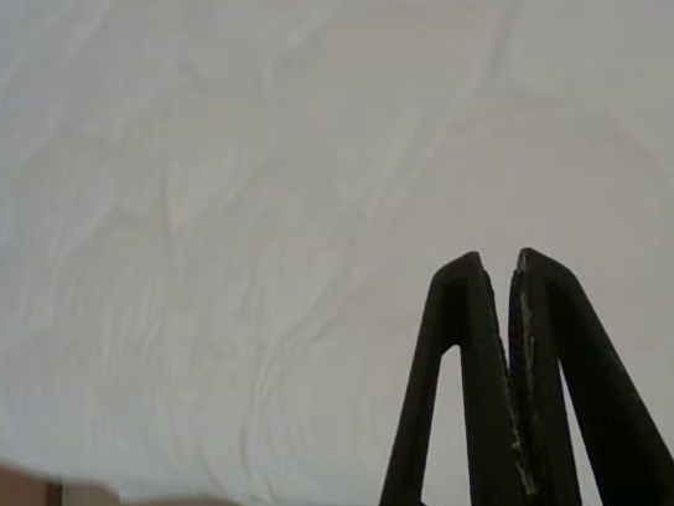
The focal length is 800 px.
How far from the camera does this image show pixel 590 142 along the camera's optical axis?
54.7 centimetres

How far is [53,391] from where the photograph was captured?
1.106m

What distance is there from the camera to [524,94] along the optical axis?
0.598 m

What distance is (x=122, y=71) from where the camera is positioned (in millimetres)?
1089

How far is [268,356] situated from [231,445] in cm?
10.8

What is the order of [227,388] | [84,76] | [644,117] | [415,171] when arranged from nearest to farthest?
[644,117], [415,171], [227,388], [84,76]

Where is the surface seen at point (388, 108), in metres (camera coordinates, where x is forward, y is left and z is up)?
(0.711, -0.046, 0.126)

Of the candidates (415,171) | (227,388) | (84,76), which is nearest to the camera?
(415,171)

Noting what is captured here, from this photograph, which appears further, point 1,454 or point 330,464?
point 1,454

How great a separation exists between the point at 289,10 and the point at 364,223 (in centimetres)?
26.5

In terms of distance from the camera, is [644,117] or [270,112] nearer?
[644,117]

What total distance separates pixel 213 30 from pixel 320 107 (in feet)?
0.758

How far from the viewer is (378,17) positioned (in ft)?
2.420

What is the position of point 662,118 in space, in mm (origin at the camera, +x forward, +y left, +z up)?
(508, -214, 89)

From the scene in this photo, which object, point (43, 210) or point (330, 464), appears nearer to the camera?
point (330, 464)

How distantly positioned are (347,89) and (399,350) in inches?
10.03

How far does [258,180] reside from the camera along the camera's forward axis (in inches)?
32.95

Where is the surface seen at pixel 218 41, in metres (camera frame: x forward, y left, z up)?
(0.930, 0.128, 0.233)

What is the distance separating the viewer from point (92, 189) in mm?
1104

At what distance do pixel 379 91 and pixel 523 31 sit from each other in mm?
155

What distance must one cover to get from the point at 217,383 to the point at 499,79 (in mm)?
427

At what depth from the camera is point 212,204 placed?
2.926 ft

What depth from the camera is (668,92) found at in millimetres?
508
